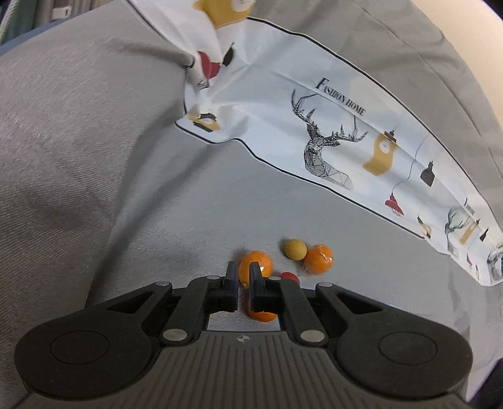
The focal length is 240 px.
Find the true width of the small yellow fruit. Use inches. Answer in a sentence.
I'd say 1.3 inches.
Now determine: the small yellow fruit or the white printed cloth, which is farther from the camera? Answer in a sentence.
The farther one is the white printed cloth.
